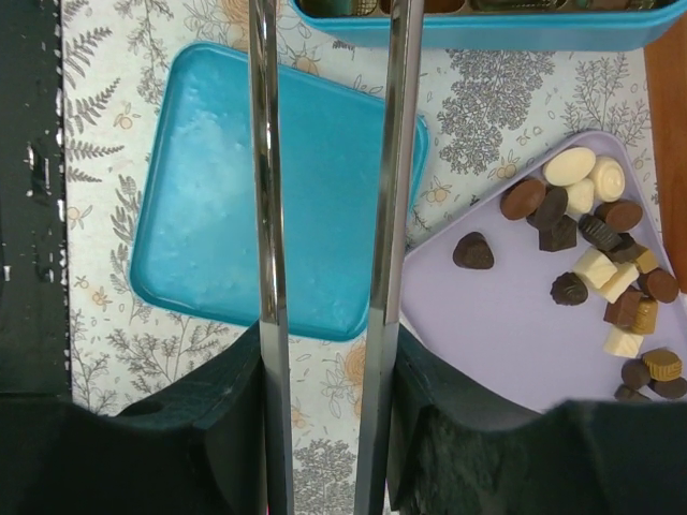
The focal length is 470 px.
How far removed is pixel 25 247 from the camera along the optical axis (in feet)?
1.026

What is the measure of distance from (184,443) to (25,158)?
323 millimetres

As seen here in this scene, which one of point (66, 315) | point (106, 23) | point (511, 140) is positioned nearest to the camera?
point (106, 23)

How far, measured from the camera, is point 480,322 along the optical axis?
0.401 metres

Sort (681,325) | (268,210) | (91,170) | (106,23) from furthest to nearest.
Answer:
(681,325) → (91,170) → (106,23) → (268,210)

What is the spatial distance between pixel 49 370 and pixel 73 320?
45mm

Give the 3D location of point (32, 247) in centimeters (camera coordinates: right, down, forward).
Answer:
(-21.5, -0.7, 31.4)

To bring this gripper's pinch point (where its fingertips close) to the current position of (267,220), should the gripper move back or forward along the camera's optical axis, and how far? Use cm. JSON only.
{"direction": "back", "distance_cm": 5.3}

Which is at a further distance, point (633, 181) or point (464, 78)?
point (633, 181)

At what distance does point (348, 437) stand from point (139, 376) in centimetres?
18.5

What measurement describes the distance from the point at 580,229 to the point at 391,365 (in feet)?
1.120

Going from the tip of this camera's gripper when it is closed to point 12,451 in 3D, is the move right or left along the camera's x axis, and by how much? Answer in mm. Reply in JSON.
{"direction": "left", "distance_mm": 18}

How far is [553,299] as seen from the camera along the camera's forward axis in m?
0.408

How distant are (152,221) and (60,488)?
1.030 feet

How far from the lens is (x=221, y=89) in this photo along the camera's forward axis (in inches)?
12.18

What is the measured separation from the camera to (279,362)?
0.102 meters

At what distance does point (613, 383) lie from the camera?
0.450m

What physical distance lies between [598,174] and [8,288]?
44.9cm

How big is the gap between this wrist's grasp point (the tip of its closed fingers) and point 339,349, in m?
0.242

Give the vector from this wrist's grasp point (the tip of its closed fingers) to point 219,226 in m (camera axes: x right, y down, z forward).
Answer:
(-0.085, -0.042, 0.185)

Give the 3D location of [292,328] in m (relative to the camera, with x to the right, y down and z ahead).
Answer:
(-0.041, 0.056, 0.366)

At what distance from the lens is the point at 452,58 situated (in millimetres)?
337

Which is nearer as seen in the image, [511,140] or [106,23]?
[106,23]

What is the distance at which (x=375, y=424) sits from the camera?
102mm

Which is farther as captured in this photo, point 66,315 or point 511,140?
point 511,140

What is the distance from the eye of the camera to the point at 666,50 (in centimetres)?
34.5

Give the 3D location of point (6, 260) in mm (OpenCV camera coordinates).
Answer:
(-233, 2, 313)
